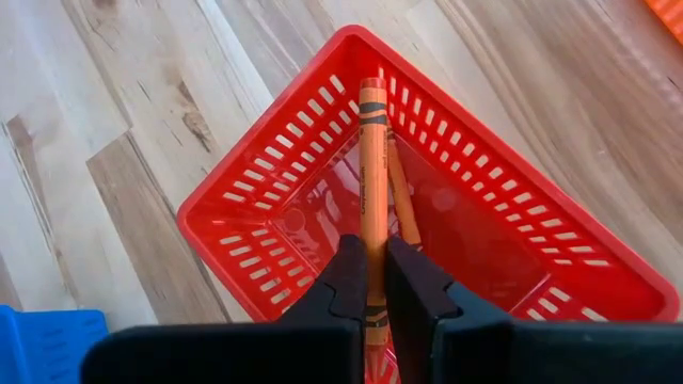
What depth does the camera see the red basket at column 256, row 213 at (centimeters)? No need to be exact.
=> 18 cm.
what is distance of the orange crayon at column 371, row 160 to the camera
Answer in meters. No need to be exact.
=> 0.10 m.
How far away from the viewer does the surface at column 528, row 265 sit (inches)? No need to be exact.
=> 7 in.
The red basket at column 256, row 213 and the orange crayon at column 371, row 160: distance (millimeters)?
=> 100 mm.
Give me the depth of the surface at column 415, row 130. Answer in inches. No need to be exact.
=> 7 in.
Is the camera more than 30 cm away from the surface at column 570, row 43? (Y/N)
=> N.
